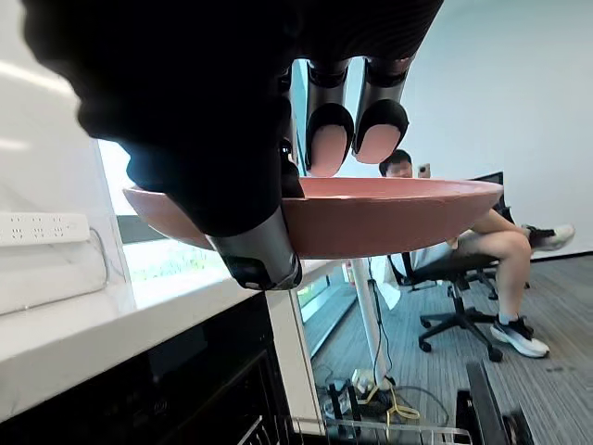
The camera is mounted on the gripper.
(1) Need depth of point column 273, row 204 from the camera. In cm, please.
Solution: 7.8
(2) Less than 100 centimeters between the lens and point column 555, row 322?
Solution: No.
(3) Let me know whether point column 80, row 69 is farther from the camera than 2 centimeters.
Solution: Yes.
(4) What is the depth value of point column 75, row 359 (cm)?
Solution: 17.0
(5) Point column 577, row 367 or point column 15, row 355: which one is farther away from the camera?
Solution: point column 577, row 367
(6) Estimate the distance between the camera and point column 68, row 381. In cm, please.
Solution: 16.5
(7) how far between point column 15, row 355 and point column 273, row 204
In cm, please.
Solution: 17.5
